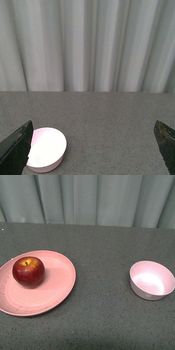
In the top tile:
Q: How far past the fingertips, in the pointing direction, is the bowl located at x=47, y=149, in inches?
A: I'd say 8.2 inches.
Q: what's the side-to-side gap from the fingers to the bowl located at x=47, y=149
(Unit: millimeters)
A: 100 millimeters to the left, roughly.
